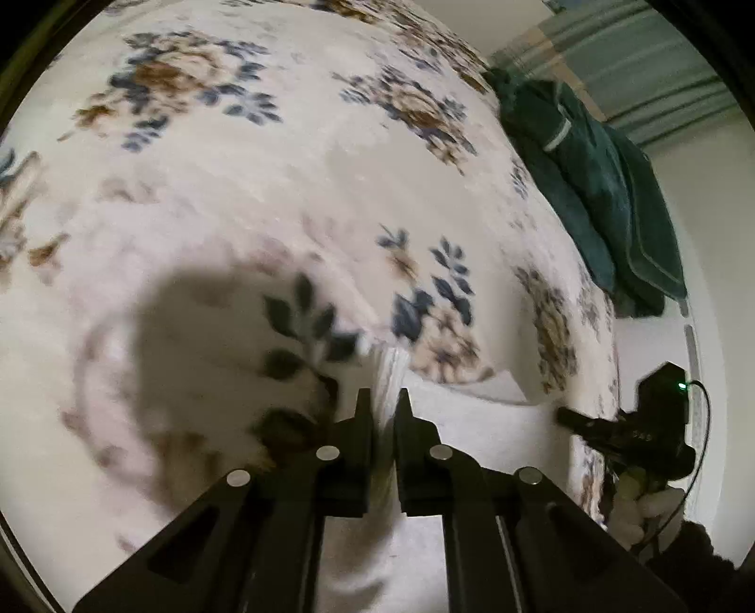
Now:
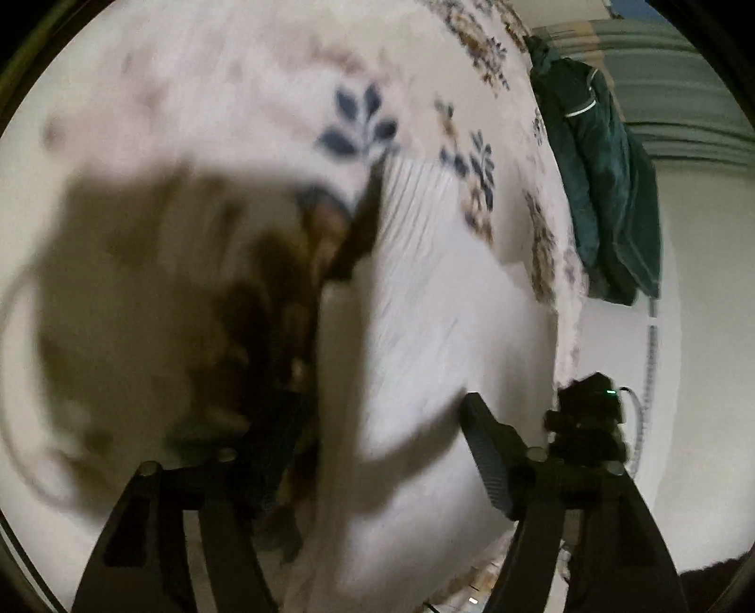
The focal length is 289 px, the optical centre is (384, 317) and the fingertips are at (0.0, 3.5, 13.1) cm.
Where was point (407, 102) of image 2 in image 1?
[346, 262]
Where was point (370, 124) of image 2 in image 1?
[306, 323]
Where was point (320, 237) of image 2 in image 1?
[282, 452]
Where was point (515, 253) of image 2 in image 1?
[511, 345]
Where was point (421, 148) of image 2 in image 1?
[369, 313]
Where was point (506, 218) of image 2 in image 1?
[493, 315]
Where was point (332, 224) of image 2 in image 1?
[290, 438]
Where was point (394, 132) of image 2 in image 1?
[334, 318]
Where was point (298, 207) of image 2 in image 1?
[260, 438]
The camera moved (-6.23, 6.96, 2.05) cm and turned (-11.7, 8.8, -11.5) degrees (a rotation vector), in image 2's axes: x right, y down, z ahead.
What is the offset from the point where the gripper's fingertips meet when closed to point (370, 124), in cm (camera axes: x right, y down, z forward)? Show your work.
Same point in image 1: (306, 323)
Lens distortion: too large to triangulate
Estimated depth ≈ 14.4 cm
Right of the camera ≈ -0.9 cm
Down from the camera ≈ -11.5 cm
Offset = (right, down, depth) − fingertips = (-0.9, -11.5, 14.4) − (0.0, 3.5, 13.1) = (-0.9, -15.0, 1.3) cm
Would the fingertips close on that exact spot? no
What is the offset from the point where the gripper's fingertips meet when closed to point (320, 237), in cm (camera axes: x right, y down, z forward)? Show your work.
Same point in image 1: (282, 452)
Lens distortion: too large to triangulate
Estimated depth ≈ 12.6 cm
Right of the camera ≈ -2.9 cm
Down from the camera ≈ -3.7 cm
Offset = (right, down, depth) − fingertips = (-2.9, -3.7, 12.6) − (0.0, 3.5, 13.1) = (-2.9, -7.2, -0.5) cm
Would the fingertips close on that exact spot? no
